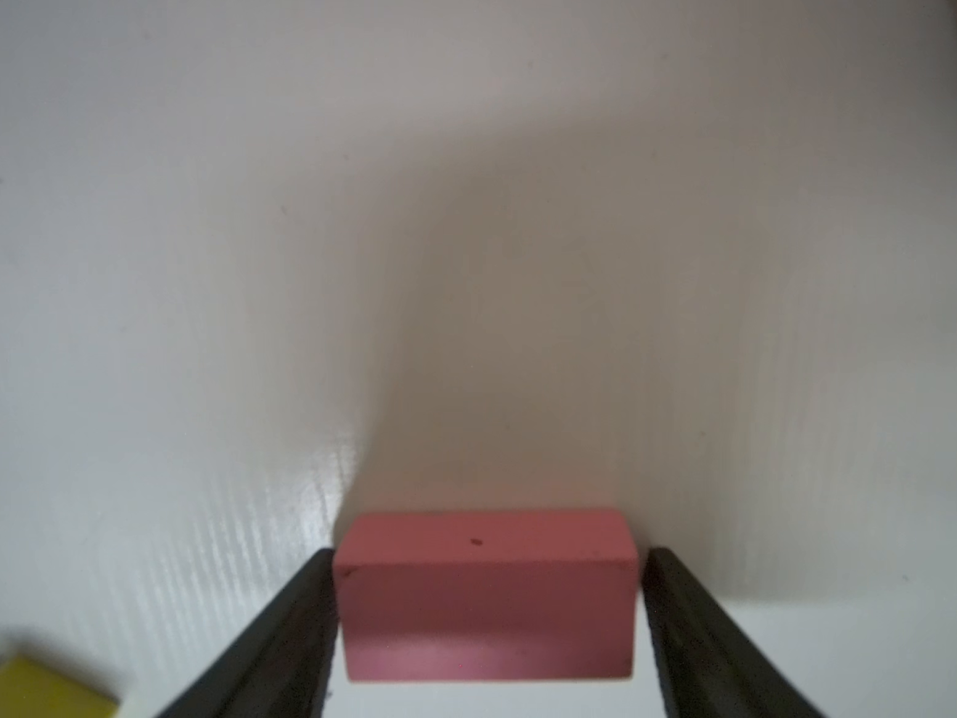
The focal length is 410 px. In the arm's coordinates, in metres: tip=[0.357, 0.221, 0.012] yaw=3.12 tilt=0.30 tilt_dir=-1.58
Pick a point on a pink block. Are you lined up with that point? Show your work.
Pink block: pixel (485, 594)
Where the gripper would land: (485, 581)
Error right in the picture ≈ 0.001 m
Error up in the picture ≈ 0.008 m (measured in the arm's xy plane; from this camera angle, the point appears below the landing spot)
Picture right, in the arm's axes = (cos(yaw), sin(yaw)) = (cos(3.12), sin(3.12)) = (-1.000, 0.022)
Picture up, in the arm's axes = (-sin(yaw), cos(yaw)) = (-0.022, -1.000)
Move = error right × picture right + error up × picture up = 0.001 × (-1.000, 0.022) + 0.008 × (-0.022, -1.000) = (-0.001, -0.008) m
Target = tip + move = (0.357, 0.221) + (-0.001, -0.008) = (0.356, 0.213) m
Length of the move = √((-0.001)² + (-0.008)²) = 0.008 m
Lined up (within 0.02 m)? 0.008 < 0.02, so yes
